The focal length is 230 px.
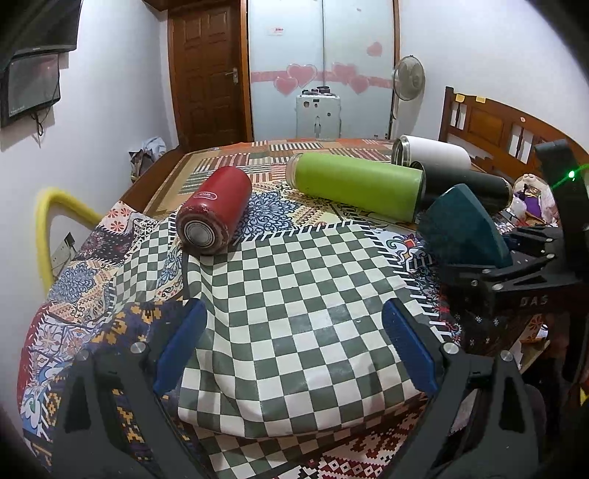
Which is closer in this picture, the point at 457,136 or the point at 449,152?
the point at 449,152

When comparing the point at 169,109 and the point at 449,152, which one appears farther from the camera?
the point at 169,109

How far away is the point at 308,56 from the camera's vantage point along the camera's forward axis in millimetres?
1610

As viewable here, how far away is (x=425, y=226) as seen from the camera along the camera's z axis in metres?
0.171

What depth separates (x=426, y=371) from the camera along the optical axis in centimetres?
6.2

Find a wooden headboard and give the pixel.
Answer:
(493, 125)

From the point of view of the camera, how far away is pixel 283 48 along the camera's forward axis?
5.036 feet

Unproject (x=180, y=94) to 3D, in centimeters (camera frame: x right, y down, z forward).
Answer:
(-137.2, -170.6, 204.7)

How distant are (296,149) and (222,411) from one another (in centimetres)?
119.4

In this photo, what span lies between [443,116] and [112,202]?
2.573m

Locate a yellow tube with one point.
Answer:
[42, 228]

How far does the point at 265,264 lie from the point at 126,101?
206.9 centimetres

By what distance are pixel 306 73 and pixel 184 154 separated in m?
1.406

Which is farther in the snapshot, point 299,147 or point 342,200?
point 299,147

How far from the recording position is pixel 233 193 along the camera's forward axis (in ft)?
0.763

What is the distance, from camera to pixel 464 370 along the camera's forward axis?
0.050 metres

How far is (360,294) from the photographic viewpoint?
0.571 ft

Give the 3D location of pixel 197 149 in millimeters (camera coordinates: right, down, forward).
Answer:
(-1227, -1111, 2518)

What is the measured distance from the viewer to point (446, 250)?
0.158m

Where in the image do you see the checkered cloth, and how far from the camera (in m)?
(295, 295), 0.178 m
